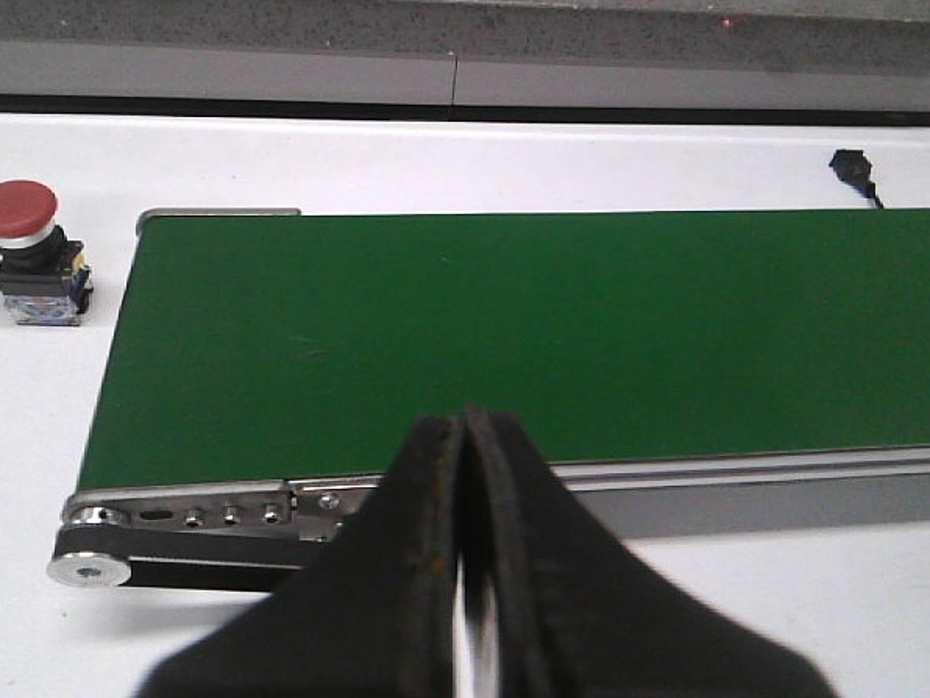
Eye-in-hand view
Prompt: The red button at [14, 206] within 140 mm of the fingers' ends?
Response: no

